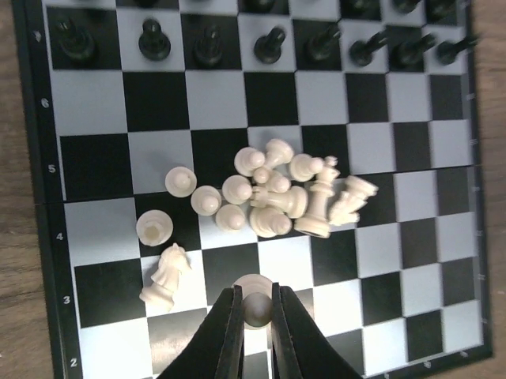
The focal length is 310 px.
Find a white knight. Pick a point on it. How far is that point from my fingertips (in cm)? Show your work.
Where the fingertips would meet: pixel (258, 305), depth ≈ 9.5 cm
White knight: pixel (164, 276), depth ≈ 15.3 cm
Ahead = object depth - fingertip depth = 15.3 - 9.5 = 5.8 cm
Right of the fingertips ≈ -4.6 cm
Down from the fingertips ≈ 0.7 cm
Distance = √(ahead² + right² + down²) = √(5.8² + (-4.6)² + 0.7²) = 7.4 cm
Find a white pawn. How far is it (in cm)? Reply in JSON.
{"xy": [257, 309], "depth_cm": 8.7}
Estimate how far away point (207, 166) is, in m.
0.168
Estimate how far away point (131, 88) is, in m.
0.158
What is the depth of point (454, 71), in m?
0.211
